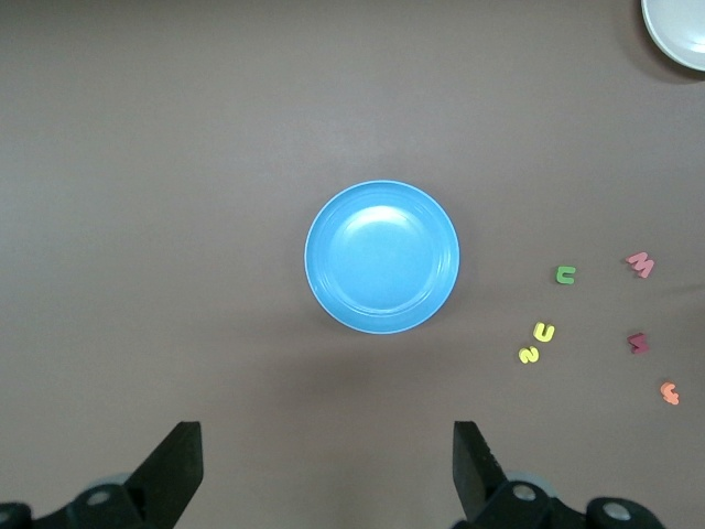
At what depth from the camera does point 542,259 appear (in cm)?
57.1

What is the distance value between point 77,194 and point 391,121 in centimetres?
42.7

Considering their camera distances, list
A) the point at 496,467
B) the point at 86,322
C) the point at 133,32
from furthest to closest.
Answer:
the point at 86,322, the point at 133,32, the point at 496,467

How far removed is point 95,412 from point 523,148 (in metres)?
0.69

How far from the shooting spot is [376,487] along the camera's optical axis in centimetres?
61.0

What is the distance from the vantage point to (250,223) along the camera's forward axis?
56.7 cm

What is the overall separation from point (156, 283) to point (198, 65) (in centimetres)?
29.1

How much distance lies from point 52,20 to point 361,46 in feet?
1.29

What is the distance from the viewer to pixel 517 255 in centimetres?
57.0

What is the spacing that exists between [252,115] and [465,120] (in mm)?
275

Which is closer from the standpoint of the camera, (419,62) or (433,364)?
(419,62)

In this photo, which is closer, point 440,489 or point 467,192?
point 467,192

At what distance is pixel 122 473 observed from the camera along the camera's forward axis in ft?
1.99

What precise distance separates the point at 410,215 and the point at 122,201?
38.1cm

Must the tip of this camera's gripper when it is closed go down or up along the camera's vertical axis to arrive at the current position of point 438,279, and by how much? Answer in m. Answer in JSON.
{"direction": "up", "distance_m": 0.049}

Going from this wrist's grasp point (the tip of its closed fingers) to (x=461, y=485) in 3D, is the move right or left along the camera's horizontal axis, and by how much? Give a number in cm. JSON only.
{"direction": "right", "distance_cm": 4.5}

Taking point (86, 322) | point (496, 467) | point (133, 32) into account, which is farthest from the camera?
point (86, 322)

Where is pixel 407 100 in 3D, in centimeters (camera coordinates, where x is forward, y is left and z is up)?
(54.7, -6.6, 21.6)

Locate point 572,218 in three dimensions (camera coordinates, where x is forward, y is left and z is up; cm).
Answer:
(56.4, -28.7, 6.7)

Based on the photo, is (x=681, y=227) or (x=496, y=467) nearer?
(x=496, y=467)

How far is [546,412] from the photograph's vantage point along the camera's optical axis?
595 mm

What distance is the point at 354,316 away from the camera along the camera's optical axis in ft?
1.84

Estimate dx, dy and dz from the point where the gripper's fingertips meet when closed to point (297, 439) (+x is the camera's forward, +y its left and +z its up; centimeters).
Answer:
(43.8, 7.2, -17.8)

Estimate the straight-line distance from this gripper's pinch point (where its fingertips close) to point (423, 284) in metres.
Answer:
0.42

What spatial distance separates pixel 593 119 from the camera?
0.55 metres

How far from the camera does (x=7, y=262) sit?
0.57m

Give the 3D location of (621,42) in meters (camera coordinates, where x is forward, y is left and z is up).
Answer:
(0.537, -0.338, 0.288)
